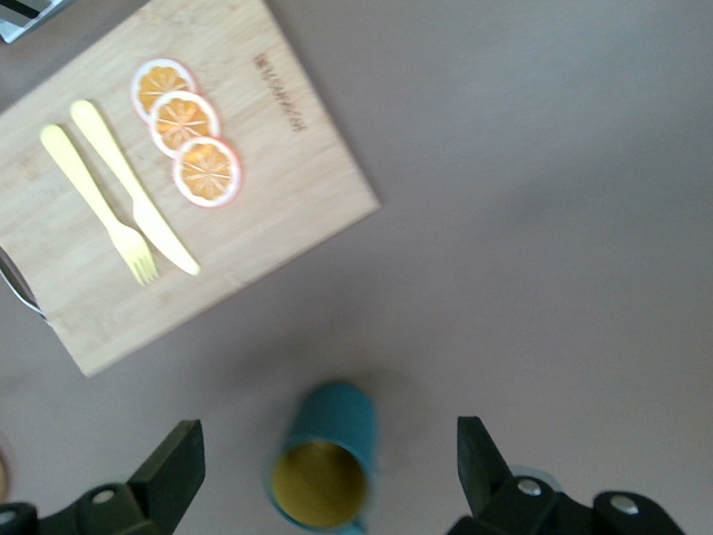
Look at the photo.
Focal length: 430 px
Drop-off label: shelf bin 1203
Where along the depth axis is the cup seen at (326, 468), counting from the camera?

~14.8 inches

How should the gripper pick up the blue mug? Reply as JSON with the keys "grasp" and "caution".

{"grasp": "close the jaws around the sides of the body or on the handle", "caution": "grip gently and keep it steady so it does not slip or tip"}

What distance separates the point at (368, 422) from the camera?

~14.4 inches

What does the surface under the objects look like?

A plain, smooth grey surface

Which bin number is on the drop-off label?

Bin 1203

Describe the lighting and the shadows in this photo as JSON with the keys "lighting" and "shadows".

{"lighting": "soft and fairly dim", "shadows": "soft-edged, faint dark patches on the surface"}

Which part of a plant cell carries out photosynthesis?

The chloroplast

